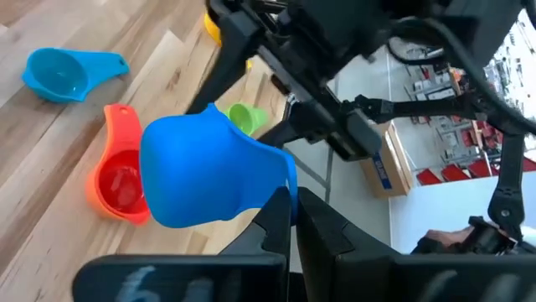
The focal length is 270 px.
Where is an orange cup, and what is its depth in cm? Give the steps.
Position in the image: (114, 192)
Edges: (108, 104), (119, 219)
Apparent size = √((119 − 108)² + (219 − 104)²) = 116 px
Actual size ≈ 13.8 cm
Depth = focal length × actual size / apparent size = 270 × 13.8 / 116 = 32.1 cm
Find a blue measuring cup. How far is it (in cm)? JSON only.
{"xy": [64, 72], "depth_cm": 32.2}
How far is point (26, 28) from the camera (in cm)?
31.7
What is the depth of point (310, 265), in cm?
8.0
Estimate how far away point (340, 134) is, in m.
0.211
